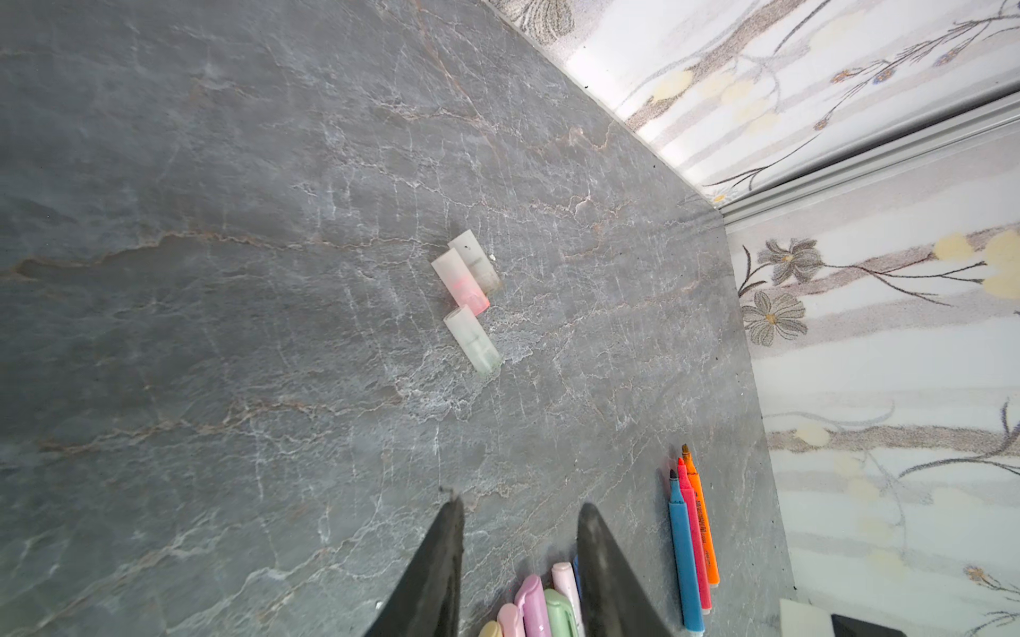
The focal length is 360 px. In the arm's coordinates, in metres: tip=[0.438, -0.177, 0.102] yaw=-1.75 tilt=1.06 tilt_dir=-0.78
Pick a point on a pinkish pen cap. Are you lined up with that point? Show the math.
Pinkish pen cap: at (451, 268)
Going straight down, the gripper lands at: (377, 491)
Gap right in the image ≈ 0.022 m
Gap up in the image ≈ 0.099 m
Image right, in the arm's axes = (cos(yaw), sin(yaw)) = (cos(-1.75), sin(-1.75)) = (-0.178, -0.984)
Image up, in the arm's axes = (-sin(yaw), cos(yaw)) = (0.984, -0.178)
Move = gap right × image right + gap up × image up = 0.022 × (-0.178, -0.984) + 0.099 × (0.984, -0.178) = (0.093, -0.039) m
New position = tip + move = (0.438, -0.177) + (0.093, -0.039) = (0.531, -0.216) m
Length of the move = √(0.093² + (-0.039)²) = 0.101 m
Lined up (within 0.02 m)? 0.101 ≥ 0.02, so no
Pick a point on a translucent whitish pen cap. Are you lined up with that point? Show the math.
Translucent whitish pen cap: at (473, 339)
Going straight down, the gripper lands at: (377, 491)
Gap right in the image ≈ 0.036 m
Gap up in the image ≈ 0.066 m
Image right, in the arm's axes = (cos(yaw), sin(yaw)) = (cos(-1.75), sin(-1.75)) = (-0.178, -0.984)
Image up, in the arm's axes = (-sin(yaw), cos(yaw)) = (0.984, -0.178)
Move = gap right × image right + gap up × image up = 0.036 × (-0.178, -0.984) + 0.066 × (0.984, -0.178) = (0.059, -0.047) m
New position = tip + move = (0.438, -0.177) + (0.059, -0.047) = (0.497, -0.224) m
Length of the move = √(0.059² + (-0.047)²) = 0.075 m
Lined up (within 0.02 m)? 0.075 ≥ 0.02, so no
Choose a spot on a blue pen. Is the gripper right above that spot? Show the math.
Blue pen: at (678, 509)
Going straight down, the gripper lands at: (377, 491)
Gap right in the image ≈ 0.266 m
Gap up in the image ≈ -0.032 m
Image right, in the arm's axes = (cos(yaw), sin(yaw)) = (cos(-1.75), sin(-1.75)) = (-0.178, -0.984)
Image up, in the arm's axes = (-sin(yaw), cos(yaw)) = (0.984, -0.178)
Move = gap right × image right + gap up × image up = 0.266 × (-0.178, -0.984) + (-0.032) × (0.984, -0.178) = (-0.079, -0.256) m
New position = tip + move = (0.438, -0.177) + (-0.079, -0.256) = (0.359, -0.433) m
Length of the move = √((-0.079)² + (-0.256)²) = 0.268 m
Lined up (within 0.02 m)? 0.268 ≥ 0.02, so no
